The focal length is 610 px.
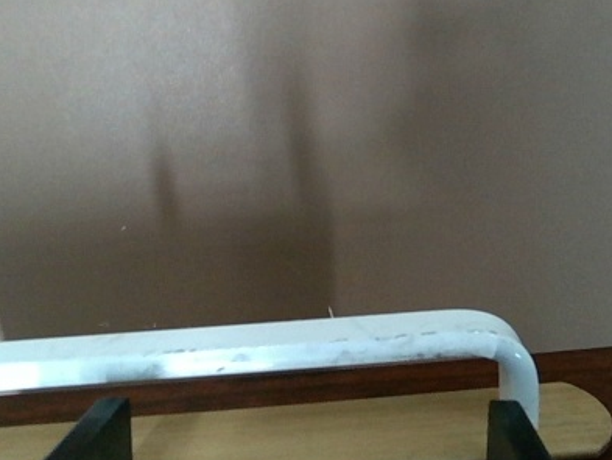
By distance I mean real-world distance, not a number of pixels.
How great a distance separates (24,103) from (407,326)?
0.690 feet

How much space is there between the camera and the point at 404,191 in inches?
11.31

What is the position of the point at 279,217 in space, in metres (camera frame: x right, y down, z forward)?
(-0.012, -0.006, 0.294)

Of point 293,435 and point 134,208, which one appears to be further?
point 134,208

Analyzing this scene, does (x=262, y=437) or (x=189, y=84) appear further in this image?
(x=189, y=84)

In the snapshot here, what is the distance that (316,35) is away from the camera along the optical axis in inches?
10.22

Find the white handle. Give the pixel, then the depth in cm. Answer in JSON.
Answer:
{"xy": [204, 354], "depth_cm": 15.0}

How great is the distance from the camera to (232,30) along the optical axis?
0.260 meters

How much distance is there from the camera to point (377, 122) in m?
0.275

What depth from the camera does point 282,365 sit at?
150mm

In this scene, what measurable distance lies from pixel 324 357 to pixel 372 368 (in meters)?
0.051

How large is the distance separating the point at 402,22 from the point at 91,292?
200 mm

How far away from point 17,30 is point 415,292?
22.0 cm

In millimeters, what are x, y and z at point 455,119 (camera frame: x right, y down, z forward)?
(69, -51, 273)

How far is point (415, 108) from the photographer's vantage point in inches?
10.69

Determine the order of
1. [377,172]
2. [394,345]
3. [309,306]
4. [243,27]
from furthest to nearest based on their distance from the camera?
[309,306] > [377,172] > [243,27] > [394,345]

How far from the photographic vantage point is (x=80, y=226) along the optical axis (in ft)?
0.974

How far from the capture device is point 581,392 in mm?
177
